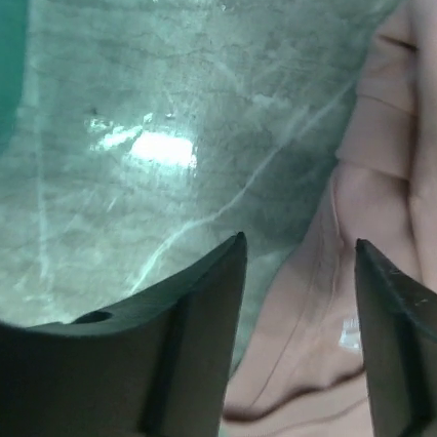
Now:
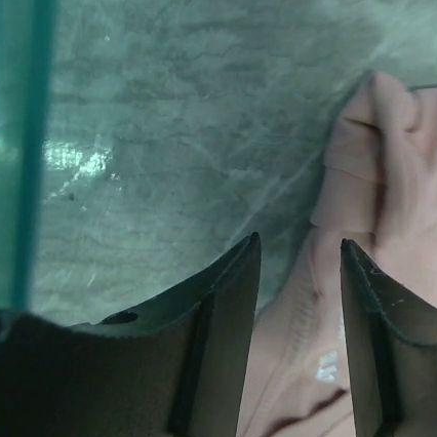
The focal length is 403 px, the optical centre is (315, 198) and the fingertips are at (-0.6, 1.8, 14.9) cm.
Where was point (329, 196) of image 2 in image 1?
[358, 127]
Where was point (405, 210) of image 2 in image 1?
out of view
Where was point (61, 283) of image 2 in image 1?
[83, 204]
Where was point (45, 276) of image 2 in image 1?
[68, 194]
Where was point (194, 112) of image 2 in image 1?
[218, 26]
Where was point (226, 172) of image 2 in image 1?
[250, 98]
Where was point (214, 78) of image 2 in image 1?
out of view
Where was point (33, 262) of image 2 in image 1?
[55, 178]
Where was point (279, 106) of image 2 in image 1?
[310, 25]
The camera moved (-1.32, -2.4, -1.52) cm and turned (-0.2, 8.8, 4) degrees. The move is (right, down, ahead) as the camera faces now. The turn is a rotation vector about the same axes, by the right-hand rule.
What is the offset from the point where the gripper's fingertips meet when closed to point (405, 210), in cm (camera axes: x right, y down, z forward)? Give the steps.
Same point in image 1: out of view, so can't triangulate
Estimated depth ≈ 17.5 cm
Right of the camera = (x - centre x) × depth / focal length = (405 - 315) × 17.5 / 403 = 3.9 cm
Down from the camera = (y - centre y) × depth / focal length = (210 - 198) × 17.5 / 403 = 0.5 cm
Offset = (right, down, depth) - fingertips = (3.9, 0.5, 17.5) - (-0.6, 1.8, 14.9) = (4.5, -1.3, 2.6) cm
Would the fingertips close on that exact spot? no
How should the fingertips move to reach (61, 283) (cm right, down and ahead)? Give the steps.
Same point in image 1: (83, 204)
Lens distortion: small
With the camera's turn undone = (83, 204) rotated by (0.2, -8.8, -4) degrees = (-7, 223)
Disparity in x = -7 - 61 = -68 px
Pixels from centre = -7 - 315 = -322 px
Depth = (focal length × move right - pixels from centre × move ahead) / disparity = (403 × (-1.32) - (-322) × (-1.52)) / (-68) = (-531.96 - 489.44) / (-68) = -1021.4 / (-68) = 15.0 cm
Right of the camera ≈ -9.6 cm
Down from the camera ≈ 3.2 cm
Offset = (right, down, depth) - fingertips = (-9.6, 3.2, 15.0) - (-0.6, 1.8, 14.9) = (-9.0, 1.4, 0.1) cm
Would the fingertips close on that exact spot? no
